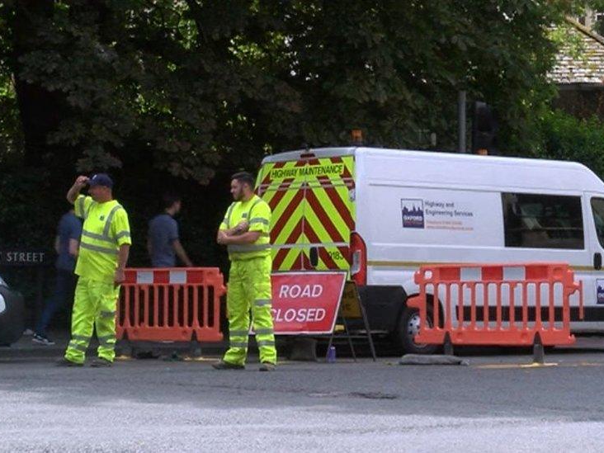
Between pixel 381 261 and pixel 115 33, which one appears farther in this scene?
pixel 115 33

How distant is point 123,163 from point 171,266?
3.83 meters

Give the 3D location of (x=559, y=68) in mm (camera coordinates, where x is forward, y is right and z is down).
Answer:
(44622, 6752, -4127)

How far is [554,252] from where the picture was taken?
66.7 ft

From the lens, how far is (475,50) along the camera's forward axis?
23.6 metres

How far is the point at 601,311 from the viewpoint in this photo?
816 inches

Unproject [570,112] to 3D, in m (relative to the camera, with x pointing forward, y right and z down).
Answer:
(45.15, 7.12, -3.02)

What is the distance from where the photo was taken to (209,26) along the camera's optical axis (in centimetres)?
2192

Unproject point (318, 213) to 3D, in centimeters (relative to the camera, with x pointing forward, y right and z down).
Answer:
(1878, 18, -15)

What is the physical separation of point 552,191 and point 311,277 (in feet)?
12.8

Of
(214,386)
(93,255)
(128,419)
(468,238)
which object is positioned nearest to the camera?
(128,419)

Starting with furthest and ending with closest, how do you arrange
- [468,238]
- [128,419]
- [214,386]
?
[468,238], [214,386], [128,419]

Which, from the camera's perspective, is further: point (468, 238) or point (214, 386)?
point (468, 238)

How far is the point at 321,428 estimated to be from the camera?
34.9 ft

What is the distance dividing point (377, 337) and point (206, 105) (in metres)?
3.83

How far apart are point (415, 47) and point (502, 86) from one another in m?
2.57

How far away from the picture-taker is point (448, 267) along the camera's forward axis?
17.7m

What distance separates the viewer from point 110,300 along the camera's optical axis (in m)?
16.1

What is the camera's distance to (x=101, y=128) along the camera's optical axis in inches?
827

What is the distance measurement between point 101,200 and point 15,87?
761cm

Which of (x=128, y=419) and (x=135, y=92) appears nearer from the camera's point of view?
(x=128, y=419)

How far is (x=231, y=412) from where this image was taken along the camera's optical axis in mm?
11578

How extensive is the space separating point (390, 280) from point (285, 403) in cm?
661
